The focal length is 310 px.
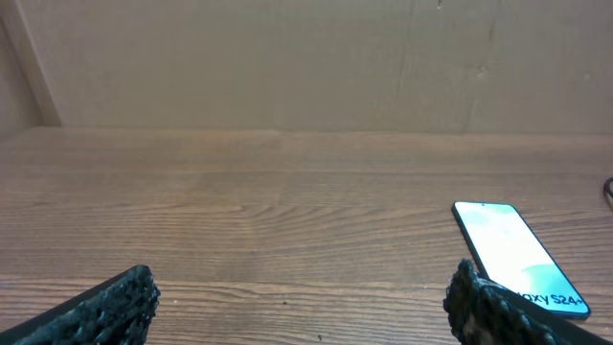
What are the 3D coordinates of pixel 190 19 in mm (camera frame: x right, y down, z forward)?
(-204, -267, 537)

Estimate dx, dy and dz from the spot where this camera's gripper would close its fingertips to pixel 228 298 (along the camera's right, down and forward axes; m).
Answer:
(-0.071, 0.081, 0.189)

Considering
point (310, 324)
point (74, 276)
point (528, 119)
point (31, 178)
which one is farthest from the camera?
point (528, 119)

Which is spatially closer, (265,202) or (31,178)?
(265,202)

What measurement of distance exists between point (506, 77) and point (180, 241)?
2.008ft

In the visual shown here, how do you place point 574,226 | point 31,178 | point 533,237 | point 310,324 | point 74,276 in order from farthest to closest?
point 31,178, point 574,226, point 533,237, point 74,276, point 310,324

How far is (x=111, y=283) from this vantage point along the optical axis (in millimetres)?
77

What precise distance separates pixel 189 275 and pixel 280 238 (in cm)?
10.2

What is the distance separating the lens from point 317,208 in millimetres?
403

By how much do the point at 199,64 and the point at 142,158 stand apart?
201 mm

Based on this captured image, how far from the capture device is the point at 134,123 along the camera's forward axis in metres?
0.634

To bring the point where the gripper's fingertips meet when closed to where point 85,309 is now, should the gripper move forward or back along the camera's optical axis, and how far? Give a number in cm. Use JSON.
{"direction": "back", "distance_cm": 2.8}

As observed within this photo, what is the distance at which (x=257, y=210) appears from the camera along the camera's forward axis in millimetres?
398

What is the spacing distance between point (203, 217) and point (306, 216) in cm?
12.7

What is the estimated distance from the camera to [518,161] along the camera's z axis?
51.6cm

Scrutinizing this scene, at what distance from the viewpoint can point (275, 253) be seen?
1.095ft

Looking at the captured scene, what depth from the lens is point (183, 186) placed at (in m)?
0.445

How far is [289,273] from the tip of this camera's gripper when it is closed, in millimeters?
226

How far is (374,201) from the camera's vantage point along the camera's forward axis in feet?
1.367

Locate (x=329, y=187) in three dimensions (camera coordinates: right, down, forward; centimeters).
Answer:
(3.1, 2.1, 44.6)

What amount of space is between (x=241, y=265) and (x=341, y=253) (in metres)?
0.105

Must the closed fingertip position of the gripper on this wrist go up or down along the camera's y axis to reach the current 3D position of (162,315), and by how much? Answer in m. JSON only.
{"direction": "down", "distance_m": 0.090}

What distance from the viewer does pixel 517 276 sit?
0.297 m

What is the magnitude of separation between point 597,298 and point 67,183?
650 mm

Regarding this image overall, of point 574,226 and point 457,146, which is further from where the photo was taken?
point 457,146

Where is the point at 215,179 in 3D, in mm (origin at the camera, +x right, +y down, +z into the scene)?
(-136, 10, 461)

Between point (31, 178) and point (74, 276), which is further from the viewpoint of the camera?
point (31, 178)
